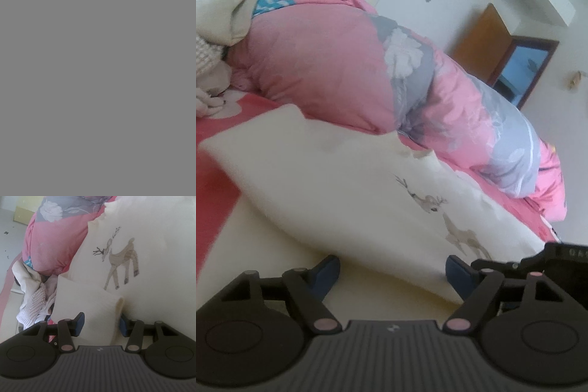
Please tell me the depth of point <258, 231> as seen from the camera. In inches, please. 5.6 in.
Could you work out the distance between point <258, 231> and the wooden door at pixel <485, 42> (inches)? 113.0 in.
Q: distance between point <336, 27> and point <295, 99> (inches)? 6.4 in.
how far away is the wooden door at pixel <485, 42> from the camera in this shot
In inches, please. 79.1 in.
